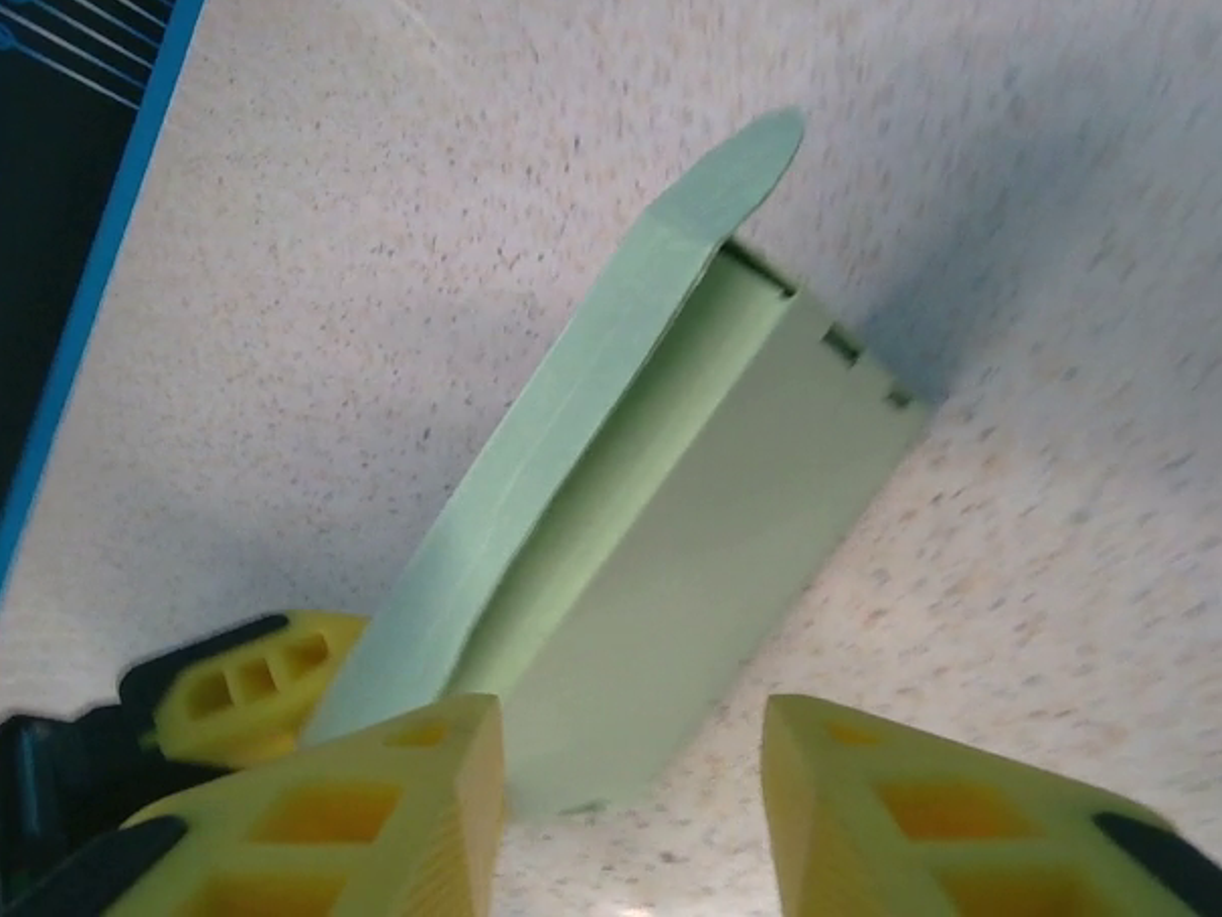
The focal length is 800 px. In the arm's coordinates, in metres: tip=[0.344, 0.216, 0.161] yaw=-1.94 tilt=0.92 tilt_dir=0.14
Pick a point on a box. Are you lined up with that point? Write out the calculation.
Box: at (678, 533)
Going straight down, the gripper lands at: (932, 708)
Error right in the picture ≈ -0.026 m
Error up in the picture ≈ 0.036 m
Picture right, in the arm's axes = (cos(yaw), sin(yaw)) = (cos(-1.94), sin(-1.94)) = (-0.361, -0.933)
Picture up, in the arm's axes = (-sin(yaw), cos(yaw)) = (0.933, -0.361)
Move = error right · picture right + error up · picture up = -0.026 · (-0.361, -0.933) + 0.036 · (0.933, -0.361) = (0.043, 0.011) m
Target = tip + move = (0.344, 0.216) + (0.043, 0.011) = (0.387, 0.227) m
Length of the move = √(0.043² + 0.011²) = 0.044 m
Lined up (within 0.02 m)? 0.044 ≥ 0.02, so no
